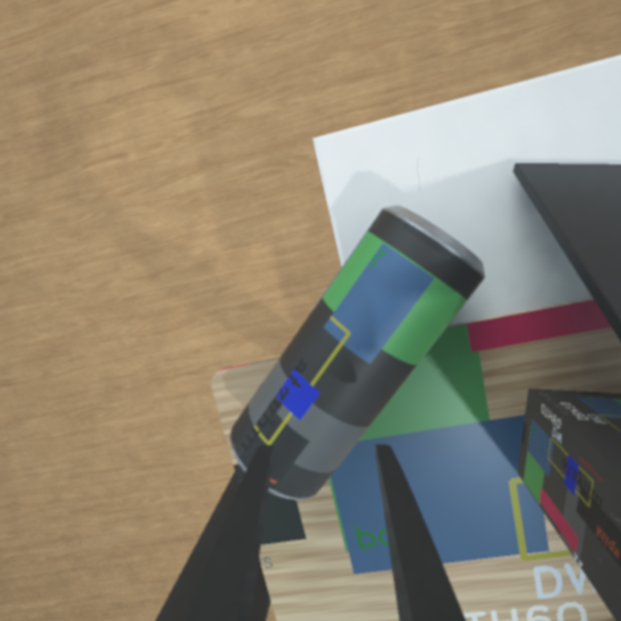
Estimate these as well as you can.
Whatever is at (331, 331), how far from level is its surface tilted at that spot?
35 deg

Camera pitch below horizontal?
78 deg

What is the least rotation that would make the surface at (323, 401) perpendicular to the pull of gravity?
3 deg

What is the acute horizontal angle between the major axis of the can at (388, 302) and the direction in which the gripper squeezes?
56 deg

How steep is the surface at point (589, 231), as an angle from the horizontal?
59 deg

